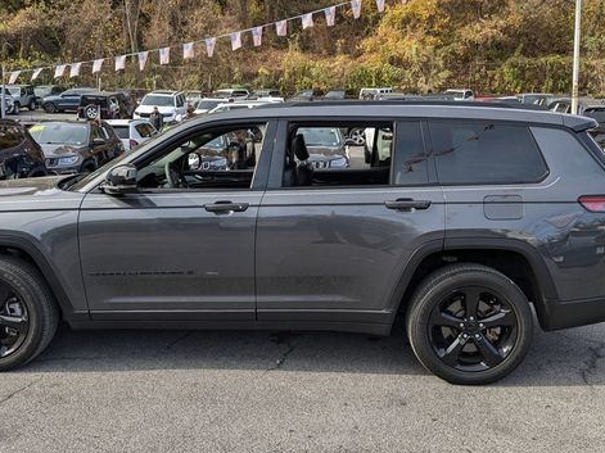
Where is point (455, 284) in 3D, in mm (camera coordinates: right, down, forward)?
(964, 363, 4245)

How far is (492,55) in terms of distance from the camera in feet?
138

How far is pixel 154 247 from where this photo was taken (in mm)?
4238

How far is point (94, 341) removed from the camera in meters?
4.97

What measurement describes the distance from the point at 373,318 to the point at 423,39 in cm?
3877

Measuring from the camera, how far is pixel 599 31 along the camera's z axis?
4206 centimetres

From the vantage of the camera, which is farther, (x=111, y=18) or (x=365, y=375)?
(x=111, y=18)

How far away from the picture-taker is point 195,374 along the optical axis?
4.41 metres

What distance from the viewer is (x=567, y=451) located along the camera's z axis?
11.7 ft

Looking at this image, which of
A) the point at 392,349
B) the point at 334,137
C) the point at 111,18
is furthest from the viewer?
the point at 111,18

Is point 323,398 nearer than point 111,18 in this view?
Yes

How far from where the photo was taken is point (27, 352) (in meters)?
4.35

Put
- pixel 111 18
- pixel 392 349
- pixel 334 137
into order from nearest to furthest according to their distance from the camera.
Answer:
pixel 392 349
pixel 334 137
pixel 111 18

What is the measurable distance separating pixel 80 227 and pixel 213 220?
87 cm

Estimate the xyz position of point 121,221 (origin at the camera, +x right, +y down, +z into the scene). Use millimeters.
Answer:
(-1166, -33, 4236)

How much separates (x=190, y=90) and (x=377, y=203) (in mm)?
38676

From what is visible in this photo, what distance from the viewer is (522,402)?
163 inches

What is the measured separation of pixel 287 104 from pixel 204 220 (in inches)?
40.5

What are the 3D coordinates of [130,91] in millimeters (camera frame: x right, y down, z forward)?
(-10590, -8296, 40217)

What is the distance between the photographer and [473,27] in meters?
40.7

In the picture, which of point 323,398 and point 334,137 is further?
point 334,137

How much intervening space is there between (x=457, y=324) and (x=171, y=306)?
1.85 m

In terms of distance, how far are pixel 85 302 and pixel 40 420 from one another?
838 millimetres
